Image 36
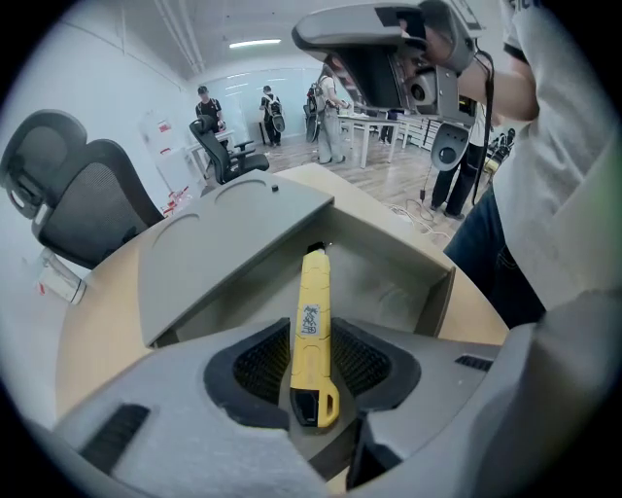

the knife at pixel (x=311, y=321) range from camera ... 0.3 feet
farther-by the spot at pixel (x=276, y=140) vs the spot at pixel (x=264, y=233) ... 10.9 feet
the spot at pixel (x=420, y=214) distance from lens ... 4.3 feet
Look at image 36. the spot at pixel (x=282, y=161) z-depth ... 8.4 feet
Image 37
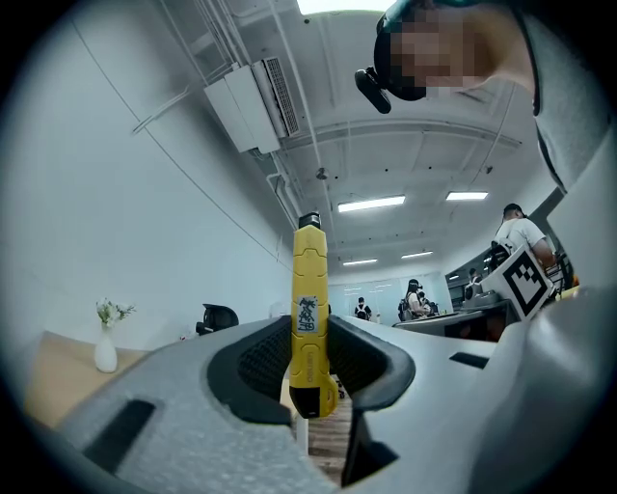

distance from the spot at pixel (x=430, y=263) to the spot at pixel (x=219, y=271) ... 22.5 feet
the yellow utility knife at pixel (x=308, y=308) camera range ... 0.3 feet
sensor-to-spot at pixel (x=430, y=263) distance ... 15.8 feet
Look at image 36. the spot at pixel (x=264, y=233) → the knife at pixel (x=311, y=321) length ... 0.3 feet
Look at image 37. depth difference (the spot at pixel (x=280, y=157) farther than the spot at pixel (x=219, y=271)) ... 1.4 feet
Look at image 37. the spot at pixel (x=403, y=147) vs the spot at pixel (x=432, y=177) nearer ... The spot at pixel (x=403, y=147)
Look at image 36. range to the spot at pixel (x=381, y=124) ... 5.7 feet
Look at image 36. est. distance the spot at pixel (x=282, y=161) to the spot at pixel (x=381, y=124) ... 6.0 feet
